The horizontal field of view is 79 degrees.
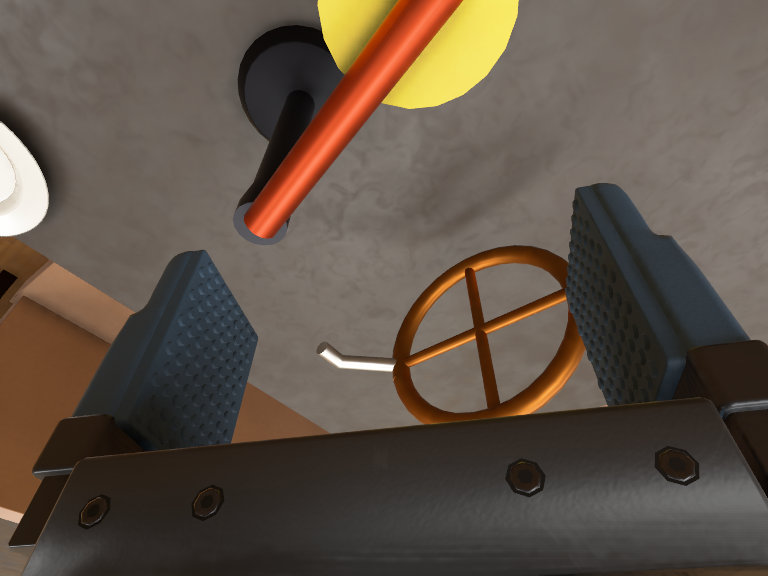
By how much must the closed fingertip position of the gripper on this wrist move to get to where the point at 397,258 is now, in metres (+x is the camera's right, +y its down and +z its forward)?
(0.015, -0.035, 0.491)

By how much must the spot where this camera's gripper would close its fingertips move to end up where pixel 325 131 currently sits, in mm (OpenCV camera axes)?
(-35, -82, 125)

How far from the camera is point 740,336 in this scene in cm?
7.4

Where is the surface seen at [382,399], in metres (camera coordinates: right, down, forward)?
(-0.003, 0.205, 0.858)

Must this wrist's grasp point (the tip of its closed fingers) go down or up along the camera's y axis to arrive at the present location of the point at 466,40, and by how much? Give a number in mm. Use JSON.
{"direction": "up", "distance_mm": 124}

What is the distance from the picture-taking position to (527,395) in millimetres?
391

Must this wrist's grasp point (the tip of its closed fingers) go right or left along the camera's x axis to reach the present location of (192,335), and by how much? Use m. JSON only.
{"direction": "left", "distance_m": 0.049}

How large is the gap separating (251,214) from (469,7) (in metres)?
0.171

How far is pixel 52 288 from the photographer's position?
1047 mm

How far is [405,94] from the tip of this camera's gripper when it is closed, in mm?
168

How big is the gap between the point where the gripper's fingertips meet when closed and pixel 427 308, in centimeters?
42.5

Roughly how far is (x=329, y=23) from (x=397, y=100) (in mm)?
53

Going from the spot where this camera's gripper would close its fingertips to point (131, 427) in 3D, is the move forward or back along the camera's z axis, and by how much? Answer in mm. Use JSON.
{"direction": "back", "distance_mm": 42}

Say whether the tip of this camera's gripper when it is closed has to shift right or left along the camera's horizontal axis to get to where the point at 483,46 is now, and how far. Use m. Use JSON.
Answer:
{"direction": "right", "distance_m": 0.050}

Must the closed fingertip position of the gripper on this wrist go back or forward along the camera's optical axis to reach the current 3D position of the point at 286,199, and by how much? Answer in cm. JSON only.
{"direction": "forward", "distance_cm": 15.5}

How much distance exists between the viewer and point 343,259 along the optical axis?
0.624 meters

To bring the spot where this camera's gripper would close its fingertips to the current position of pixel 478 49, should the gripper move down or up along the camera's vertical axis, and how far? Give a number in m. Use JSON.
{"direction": "up", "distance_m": 0.121}

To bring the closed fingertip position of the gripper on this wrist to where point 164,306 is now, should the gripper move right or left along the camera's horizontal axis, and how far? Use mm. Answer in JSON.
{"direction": "left", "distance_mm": 54}

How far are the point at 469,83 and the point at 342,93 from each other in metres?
0.071

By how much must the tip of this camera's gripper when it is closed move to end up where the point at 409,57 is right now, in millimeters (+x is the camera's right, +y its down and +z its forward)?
(10, -109, 99)
